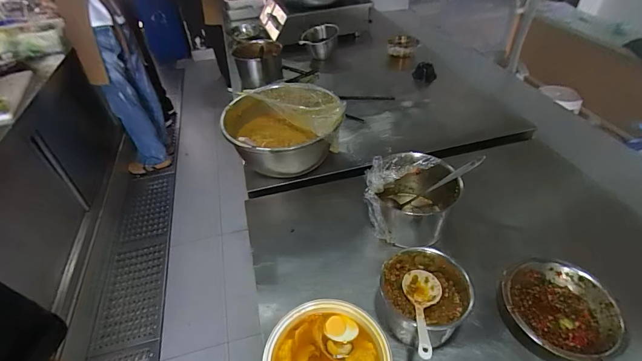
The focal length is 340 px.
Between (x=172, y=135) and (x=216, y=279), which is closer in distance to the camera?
(x=216, y=279)

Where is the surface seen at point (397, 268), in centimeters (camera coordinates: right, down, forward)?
(12.6, 14.5, 56.9)

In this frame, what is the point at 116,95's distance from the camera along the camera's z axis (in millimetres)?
2020

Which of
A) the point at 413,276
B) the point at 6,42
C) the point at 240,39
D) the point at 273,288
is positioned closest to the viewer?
the point at 413,276

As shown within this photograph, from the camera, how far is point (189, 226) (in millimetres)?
2054

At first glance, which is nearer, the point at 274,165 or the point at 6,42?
the point at 274,165

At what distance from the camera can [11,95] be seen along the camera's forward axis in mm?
1395

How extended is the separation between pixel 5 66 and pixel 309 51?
152.9cm

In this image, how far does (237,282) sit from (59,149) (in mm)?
1130

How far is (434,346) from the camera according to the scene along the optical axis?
1.784 ft

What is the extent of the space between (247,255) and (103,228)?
904mm

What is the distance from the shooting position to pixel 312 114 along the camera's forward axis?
0.874 meters

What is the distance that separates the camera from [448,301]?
54.9 cm

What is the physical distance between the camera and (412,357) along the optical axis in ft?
1.748

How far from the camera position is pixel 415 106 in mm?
1089

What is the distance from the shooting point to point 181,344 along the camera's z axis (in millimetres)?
1508

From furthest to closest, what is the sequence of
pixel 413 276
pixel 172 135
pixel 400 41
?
pixel 172 135, pixel 400 41, pixel 413 276

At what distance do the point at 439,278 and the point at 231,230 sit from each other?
156.7 centimetres

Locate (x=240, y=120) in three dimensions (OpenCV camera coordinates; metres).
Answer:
(-0.213, -0.157, 0.905)

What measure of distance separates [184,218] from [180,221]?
0.041 metres

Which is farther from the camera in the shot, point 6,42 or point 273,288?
point 6,42

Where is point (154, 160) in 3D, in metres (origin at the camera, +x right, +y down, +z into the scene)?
(-1.120, -0.132, 2.304)

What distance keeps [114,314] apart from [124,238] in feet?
1.586
